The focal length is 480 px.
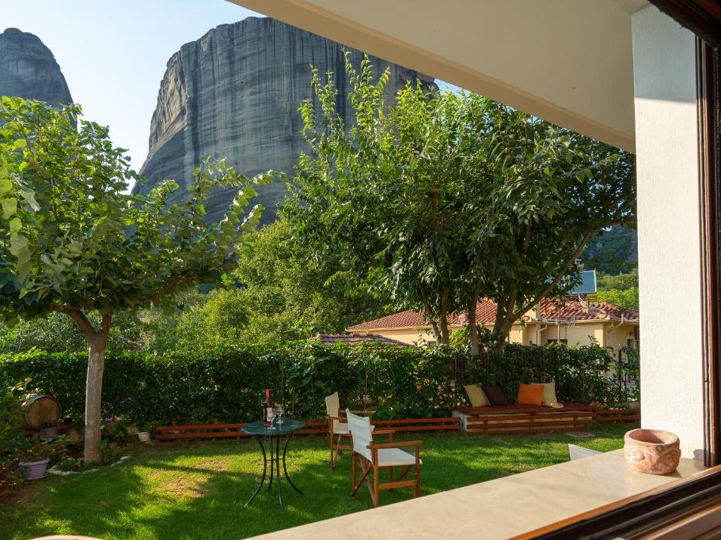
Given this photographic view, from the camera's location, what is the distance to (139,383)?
22.7ft

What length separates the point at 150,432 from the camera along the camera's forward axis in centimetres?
676

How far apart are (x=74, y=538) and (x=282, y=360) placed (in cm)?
648

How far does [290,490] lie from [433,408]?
3.47m

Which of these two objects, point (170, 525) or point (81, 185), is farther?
point (81, 185)

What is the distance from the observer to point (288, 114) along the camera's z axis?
116 feet

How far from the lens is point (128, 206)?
5390 millimetres

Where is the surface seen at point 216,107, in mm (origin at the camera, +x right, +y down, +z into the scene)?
(-11094, -12540, 36750)

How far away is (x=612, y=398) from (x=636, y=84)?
7.95m

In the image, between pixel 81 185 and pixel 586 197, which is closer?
pixel 81 185

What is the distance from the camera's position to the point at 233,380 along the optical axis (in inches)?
284

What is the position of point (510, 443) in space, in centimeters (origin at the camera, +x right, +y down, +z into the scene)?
(205, 236, 665)

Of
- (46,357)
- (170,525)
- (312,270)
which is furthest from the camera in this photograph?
(312,270)

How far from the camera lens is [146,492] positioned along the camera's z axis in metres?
4.73

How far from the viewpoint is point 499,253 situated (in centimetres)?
707

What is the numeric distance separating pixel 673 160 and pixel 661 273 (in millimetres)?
405

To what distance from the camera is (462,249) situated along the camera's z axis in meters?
7.26

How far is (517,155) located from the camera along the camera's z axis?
293 inches

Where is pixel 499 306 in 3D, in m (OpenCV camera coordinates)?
(2.48, 0.65, 8.74)

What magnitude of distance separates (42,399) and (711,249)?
7086 mm

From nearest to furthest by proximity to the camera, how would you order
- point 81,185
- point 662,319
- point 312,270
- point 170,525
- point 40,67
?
point 662,319, point 170,525, point 81,185, point 312,270, point 40,67

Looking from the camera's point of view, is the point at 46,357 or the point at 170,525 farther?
the point at 46,357

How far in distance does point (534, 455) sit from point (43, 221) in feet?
20.1
